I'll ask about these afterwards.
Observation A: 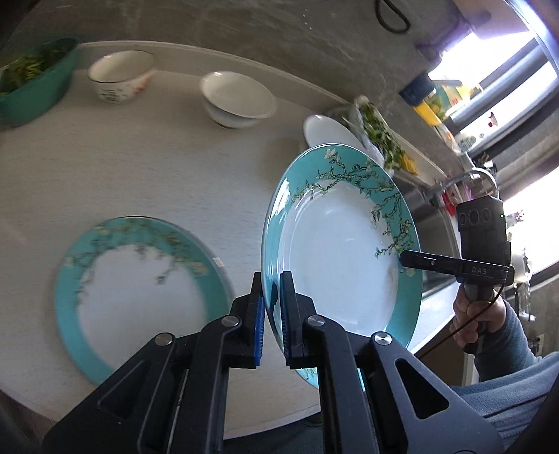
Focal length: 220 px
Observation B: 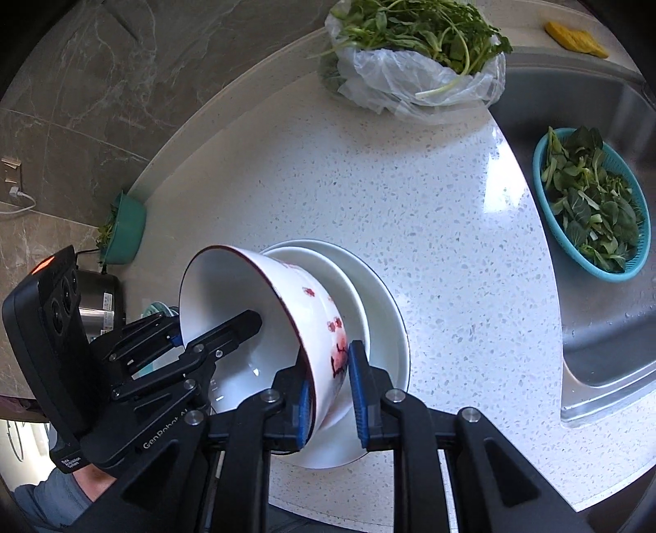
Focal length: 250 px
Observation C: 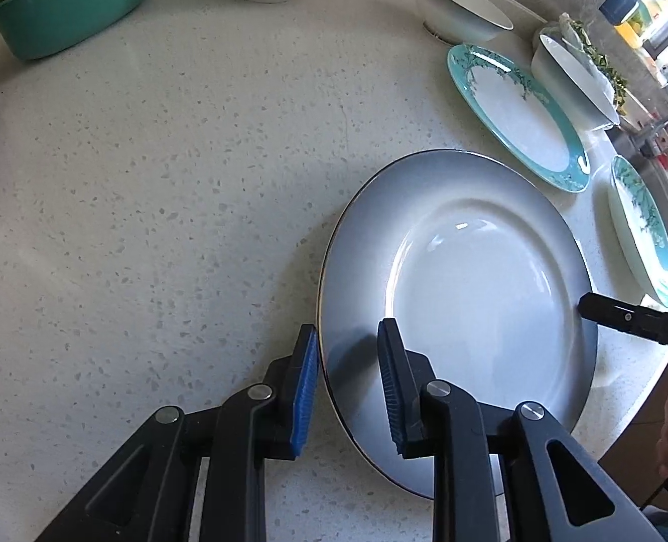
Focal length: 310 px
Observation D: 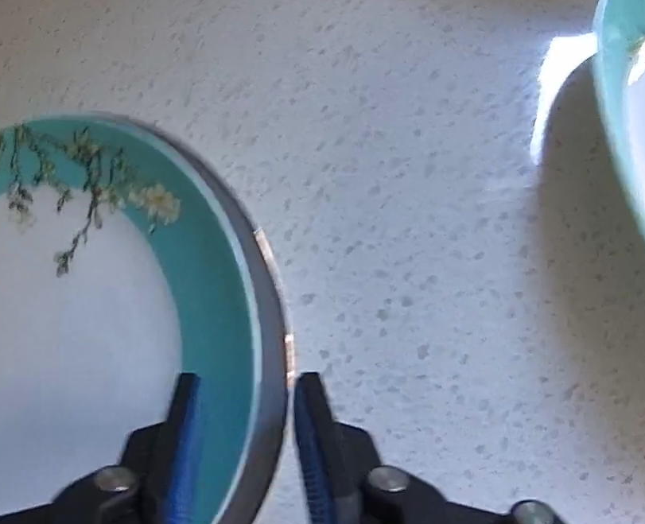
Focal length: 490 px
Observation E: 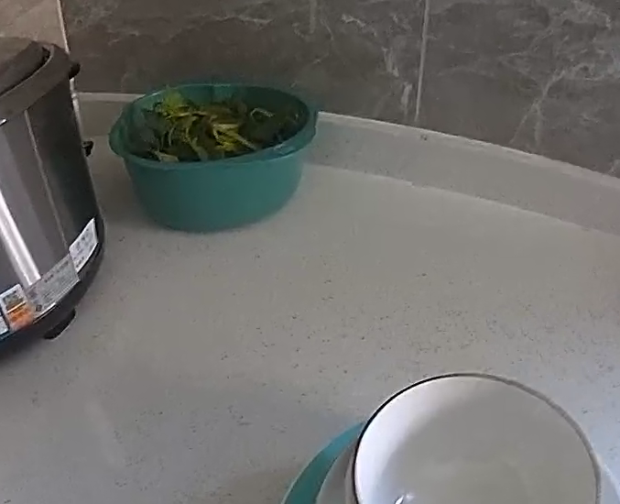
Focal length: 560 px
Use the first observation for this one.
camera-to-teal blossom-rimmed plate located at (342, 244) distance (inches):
7
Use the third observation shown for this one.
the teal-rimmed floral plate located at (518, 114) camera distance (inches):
10
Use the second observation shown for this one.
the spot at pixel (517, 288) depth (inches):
6
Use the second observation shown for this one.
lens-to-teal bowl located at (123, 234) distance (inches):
16
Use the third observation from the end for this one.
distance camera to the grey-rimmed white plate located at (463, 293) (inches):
6
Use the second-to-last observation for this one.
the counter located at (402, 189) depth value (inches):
6
